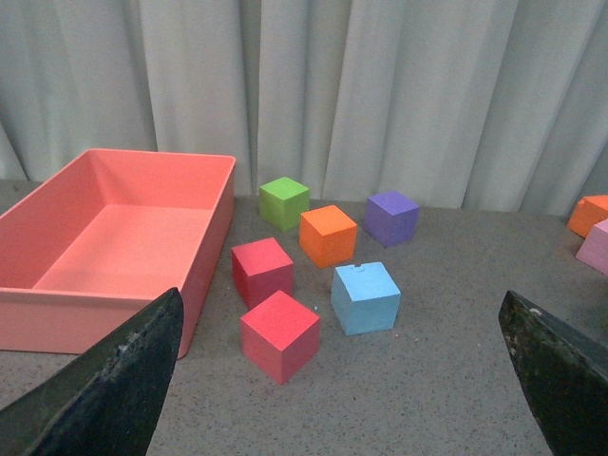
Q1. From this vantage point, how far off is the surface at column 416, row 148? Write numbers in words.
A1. sixty-six centimetres

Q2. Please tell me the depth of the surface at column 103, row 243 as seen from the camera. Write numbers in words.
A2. fifty-seven centimetres

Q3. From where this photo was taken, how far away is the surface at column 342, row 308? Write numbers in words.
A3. forty-five centimetres

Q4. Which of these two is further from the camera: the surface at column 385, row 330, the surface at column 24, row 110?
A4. the surface at column 24, row 110

